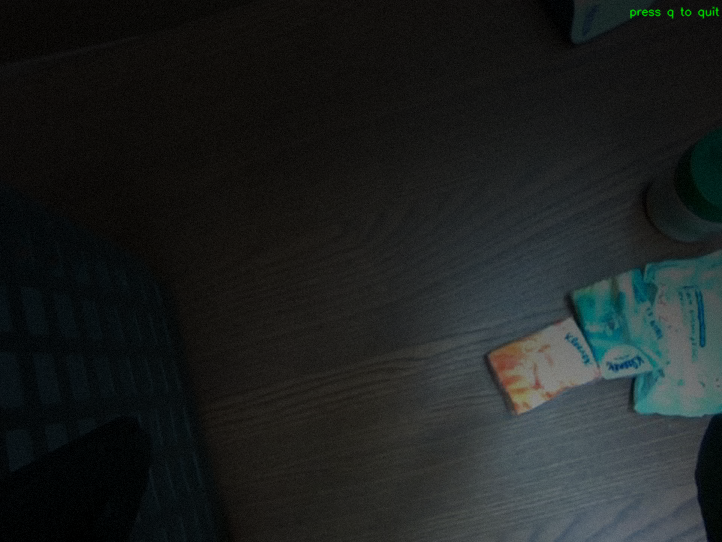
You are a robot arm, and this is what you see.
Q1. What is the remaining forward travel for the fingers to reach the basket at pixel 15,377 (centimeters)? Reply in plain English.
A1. Still 11 cm.

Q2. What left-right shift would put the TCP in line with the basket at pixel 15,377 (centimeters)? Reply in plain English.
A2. That's 18 cm left.

